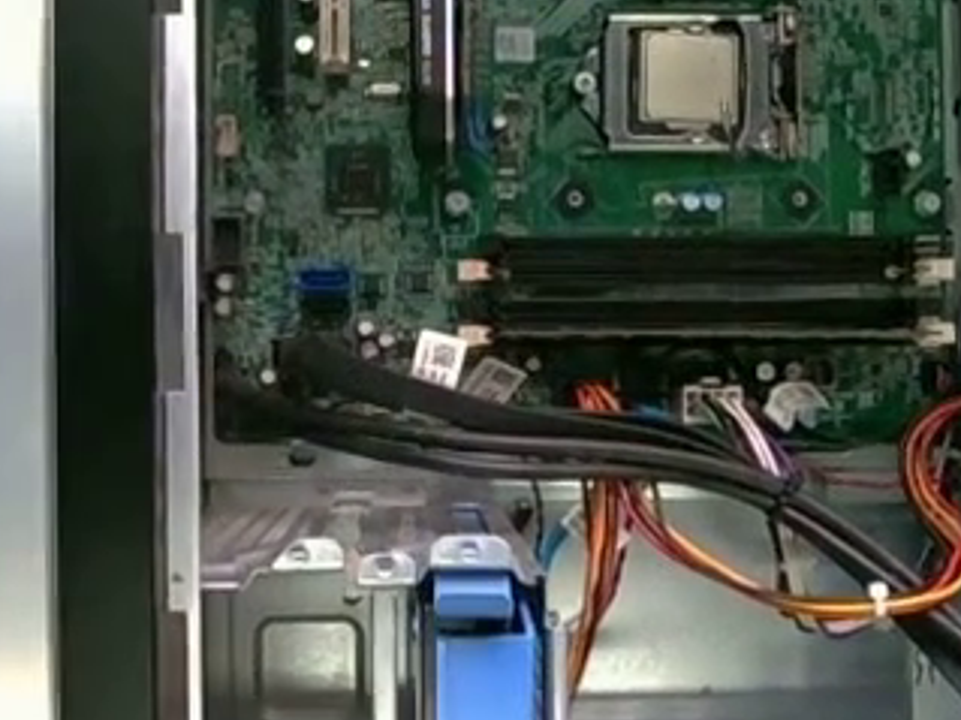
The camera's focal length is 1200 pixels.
Q: which is bigger, the processor socket at 685,76 or the blue bracket at 483,613, in real life?
A: the processor socket
Q: Taking the processor socket at 685,76 as the reference, is the blue bracket at 483,613 farther or closer from the camera's point of view?
A: closer
Q: Keeping the blue bracket at 483,613 where it is, which way must the processor socket at 685,76 be moved to reach it, right or left?
A: left
Q: To head to the blue bracket at 483,613, should the processor socket at 685,76 move down or up in the image?
A: down
